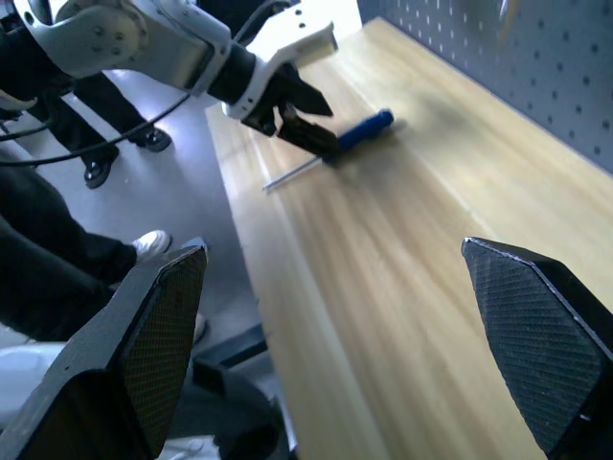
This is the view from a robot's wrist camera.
- Is the spot at pixel (593, 145) farther from the camera than the spot at pixel (301, 444), or is it the other way around?
- The spot at pixel (593, 145)
- Find the distance between the spot at pixel (473, 256) and the camera.
- 9.7 cm
- The spot at pixel (113, 378) — depth?
- 5.8 cm
- If I'm looking through this camera, how far away is the spot at pixel (509, 150)?
- 32.1 cm
- Estimate the distance that separates the spot at pixel (113, 378) and the spot at pixel (553, 246).
- 28.7 cm
- I want to know how far the spot at pixel (553, 246) is from the camera.
- 25.9 cm
- Is the spot at pixel (471, 180) less than 50 cm away from where the picture was taken? Yes or no?
- Yes
